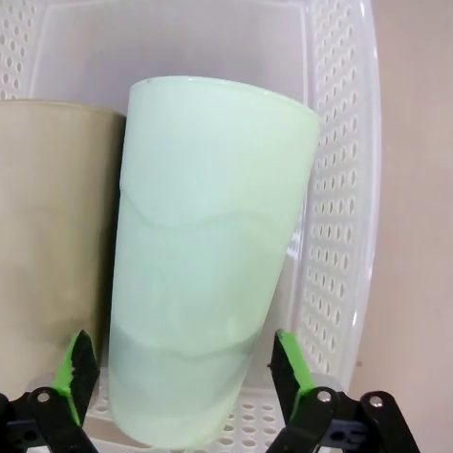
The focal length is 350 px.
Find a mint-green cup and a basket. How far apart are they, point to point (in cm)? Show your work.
Mint-green cup: at (209, 239), depth ≈ 12.2 cm
Basket: at (337, 191), depth ≈ 15.2 cm
Difference across the image ≈ 6.8 cm
Depth difference = 15.2 − 12.2 = 3.0 cm
Distance = √(difference across the image² + depth difference²) = √(6.8² + 3.0²) = 7.4 cm
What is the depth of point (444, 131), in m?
0.19
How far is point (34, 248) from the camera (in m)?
0.13
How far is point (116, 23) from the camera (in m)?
0.23
